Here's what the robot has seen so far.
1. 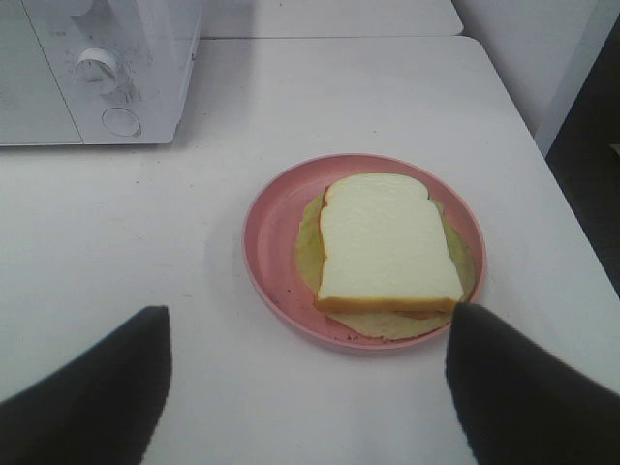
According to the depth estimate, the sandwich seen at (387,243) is 39 cm from the camera.
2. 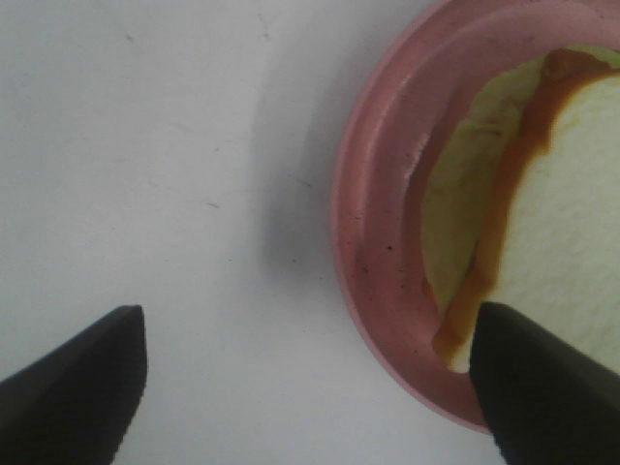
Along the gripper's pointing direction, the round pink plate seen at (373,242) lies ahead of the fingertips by 11 cm.
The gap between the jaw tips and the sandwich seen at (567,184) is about 13 cm.
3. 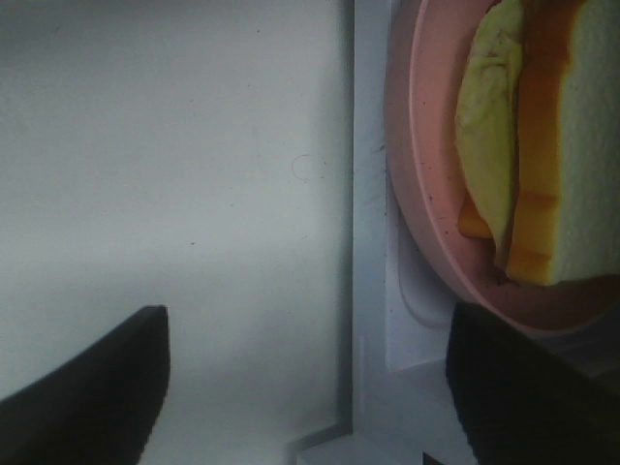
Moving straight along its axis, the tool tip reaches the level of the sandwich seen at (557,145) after 11 cm.
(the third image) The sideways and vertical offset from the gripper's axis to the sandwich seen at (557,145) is 11 cm to the right and 2 cm up.
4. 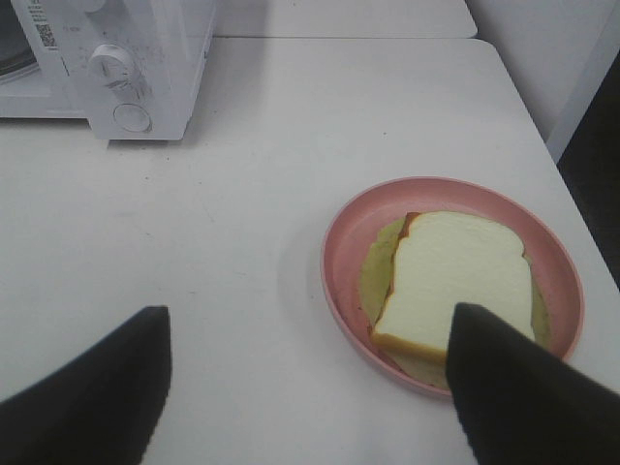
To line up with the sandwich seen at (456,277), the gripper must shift right.
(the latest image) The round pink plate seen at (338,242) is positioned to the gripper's right.
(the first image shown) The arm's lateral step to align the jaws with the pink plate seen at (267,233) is 3 cm to the left.
